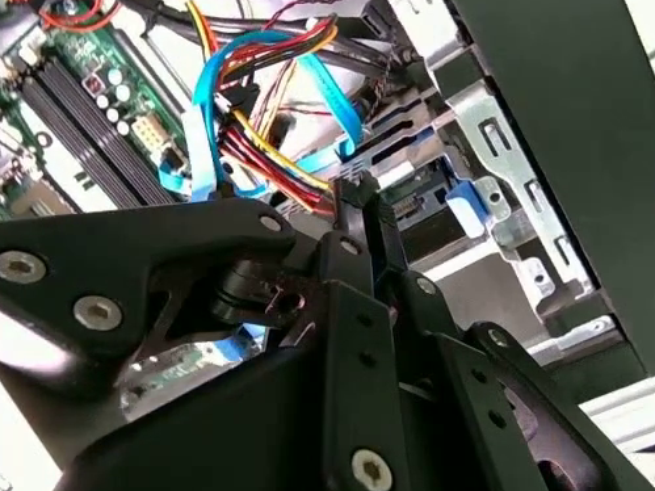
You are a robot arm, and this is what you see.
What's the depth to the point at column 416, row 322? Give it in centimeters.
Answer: The camera is 11.5 cm from the point at column 416, row 322.
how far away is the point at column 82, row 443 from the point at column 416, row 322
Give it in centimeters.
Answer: approx 7.2 cm
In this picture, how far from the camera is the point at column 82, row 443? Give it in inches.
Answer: I'd estimate 2.6 in.
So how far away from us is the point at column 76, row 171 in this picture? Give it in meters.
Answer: I'd say 0.331 m.
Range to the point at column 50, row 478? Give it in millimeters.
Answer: About 61 mm from the camera.
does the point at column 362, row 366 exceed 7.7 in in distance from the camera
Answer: No.
